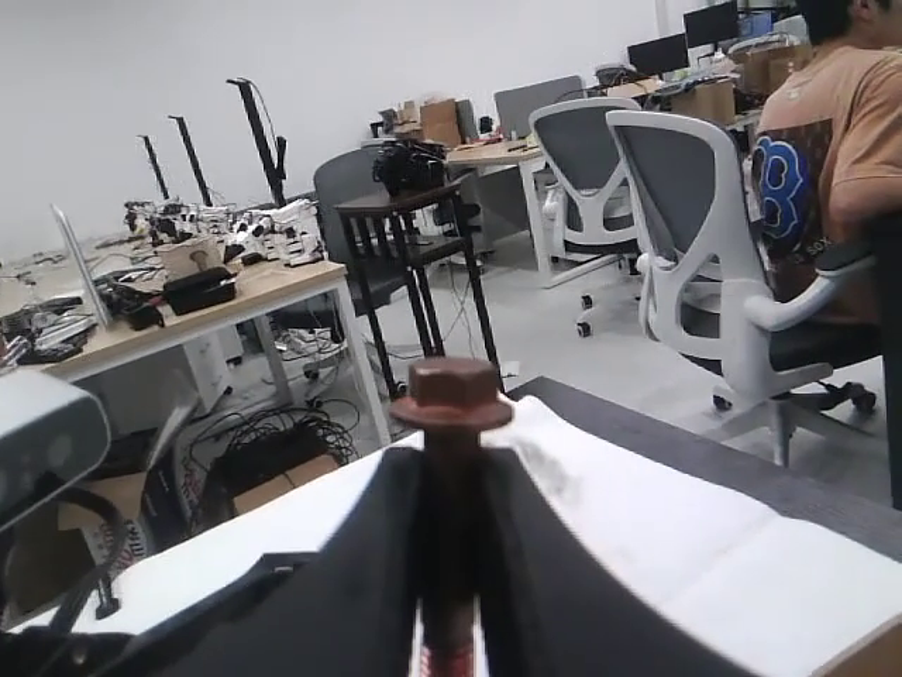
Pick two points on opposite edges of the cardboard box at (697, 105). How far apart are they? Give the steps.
Physical size ≈ 27.8 cm
Edges: (673, 108), (733, 102)
Size in pixels = √((733 - 673)² + (108 - 102)²) = 60 px
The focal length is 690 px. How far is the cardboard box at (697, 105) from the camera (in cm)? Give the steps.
Depth = focal length × physical size / size in pixels = 690 × 27.8 / 60 = 319.7 cm
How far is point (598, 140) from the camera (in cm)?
271.0
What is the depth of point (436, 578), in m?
0.11
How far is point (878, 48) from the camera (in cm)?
144.5
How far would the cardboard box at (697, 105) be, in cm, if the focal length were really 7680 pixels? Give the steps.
Depth = focal length × physical size / size in pixels = 7680 × 27.8 / 60 = 3558.4 cm
